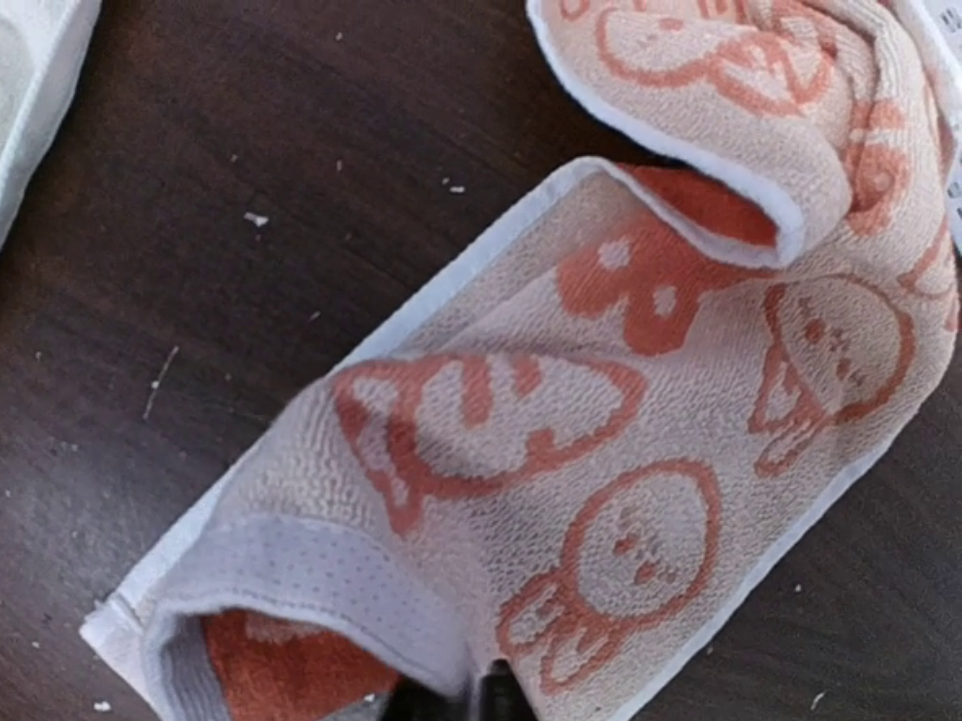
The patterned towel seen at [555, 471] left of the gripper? no
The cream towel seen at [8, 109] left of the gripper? yes
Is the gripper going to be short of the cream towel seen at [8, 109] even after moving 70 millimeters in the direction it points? no
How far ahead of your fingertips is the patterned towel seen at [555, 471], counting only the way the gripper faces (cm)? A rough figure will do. 3
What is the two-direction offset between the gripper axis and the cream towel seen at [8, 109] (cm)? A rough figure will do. 12 to the left and 11 up
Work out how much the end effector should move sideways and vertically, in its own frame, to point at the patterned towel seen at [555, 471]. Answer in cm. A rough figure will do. 2 to the right and 3 up
